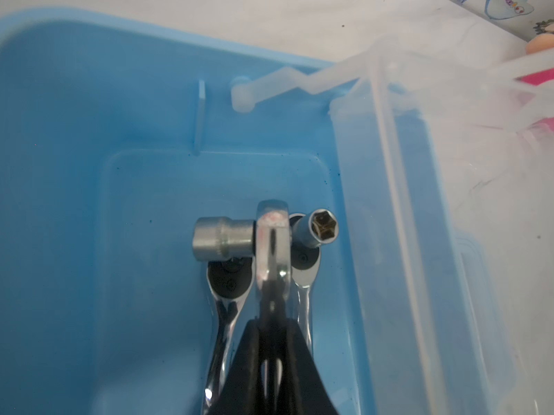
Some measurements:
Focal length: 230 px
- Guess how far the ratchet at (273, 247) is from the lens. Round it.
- ~8 centimetres
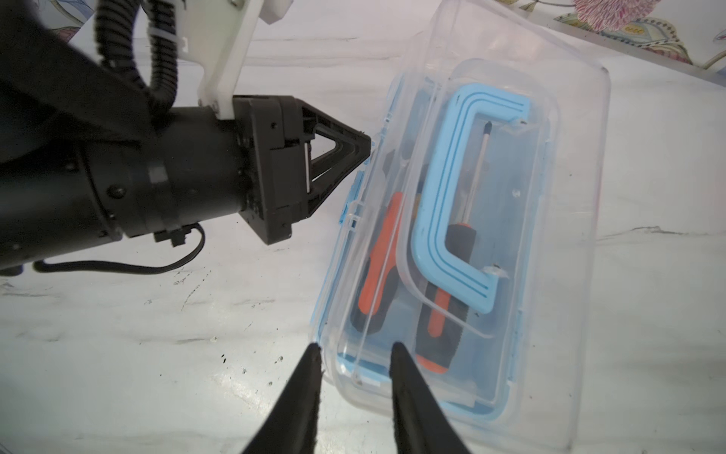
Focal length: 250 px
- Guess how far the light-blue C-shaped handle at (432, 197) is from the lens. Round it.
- ~14 centimetres
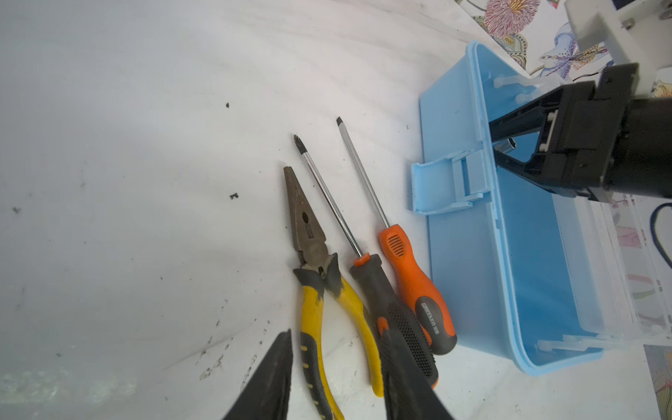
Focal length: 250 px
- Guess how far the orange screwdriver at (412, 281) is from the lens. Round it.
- ~19 centimetres
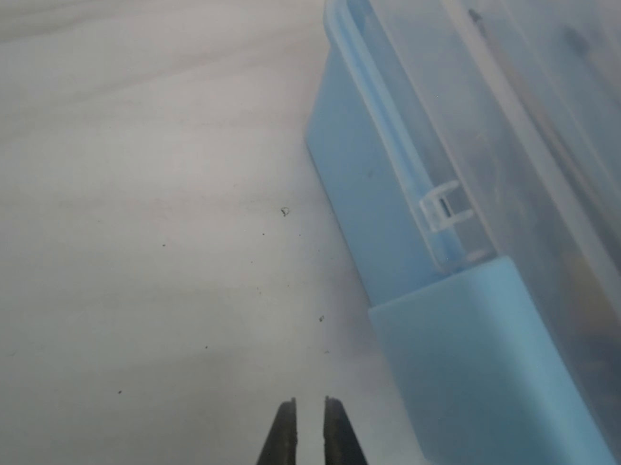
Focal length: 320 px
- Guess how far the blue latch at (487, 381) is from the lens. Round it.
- ~8 centimetres
